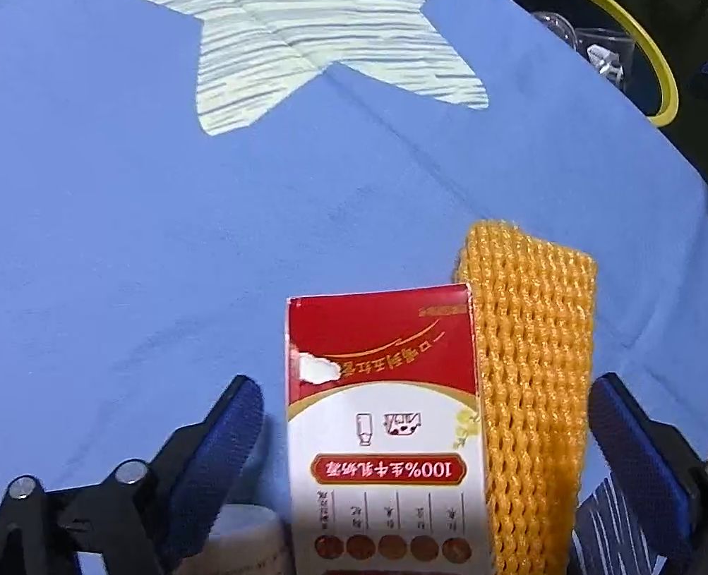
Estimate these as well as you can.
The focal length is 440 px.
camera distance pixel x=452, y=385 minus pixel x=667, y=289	-8.9 cm
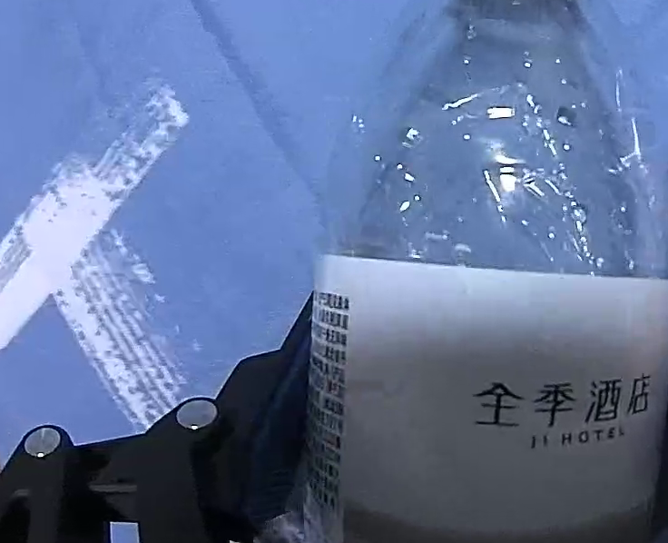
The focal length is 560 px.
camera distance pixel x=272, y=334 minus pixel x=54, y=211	-2.1 cm
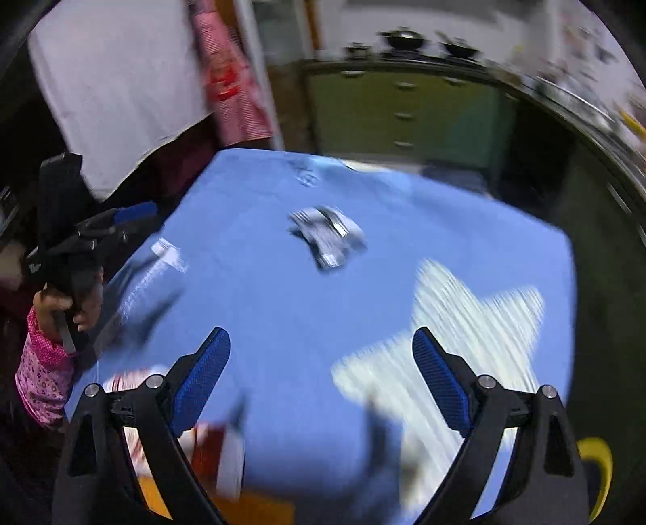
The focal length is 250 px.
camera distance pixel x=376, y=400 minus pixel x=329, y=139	-148.6 cm
